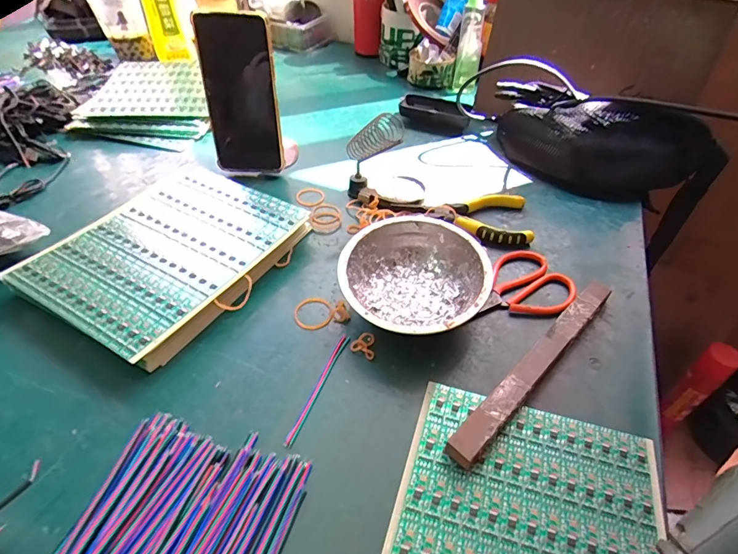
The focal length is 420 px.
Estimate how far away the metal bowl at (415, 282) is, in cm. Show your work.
Edges: (336, 275), (493, 275)
True size across the line of sight ≈ 14.0 cm
Apparent size = 493 − 336 = 157 px
Depth = focal length × true size ÷ apparent size = 420 × 14.0 ÷ 157 = 37.5 cm
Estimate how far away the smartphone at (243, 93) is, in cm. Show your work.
Edges: (228, 12), (252, 172)
True size across the line of sight ≈ 18.5 cm
Apparent size = √((252 − 228)² + (172 − 12)²) = 162 px
Depth = focal length × true size ÷ apparent size = 420 × 18.5 ÷ 162 = 48.0 cm
